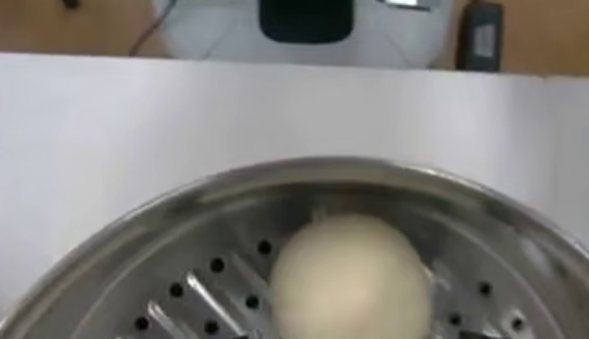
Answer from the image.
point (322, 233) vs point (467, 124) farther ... point (467, 124)
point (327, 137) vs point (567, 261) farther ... point (327, 137)
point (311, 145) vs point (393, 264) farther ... point (311, 145)
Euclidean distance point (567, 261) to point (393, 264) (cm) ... 6.9
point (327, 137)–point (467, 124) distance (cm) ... 11.6
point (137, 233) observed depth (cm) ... 18.7
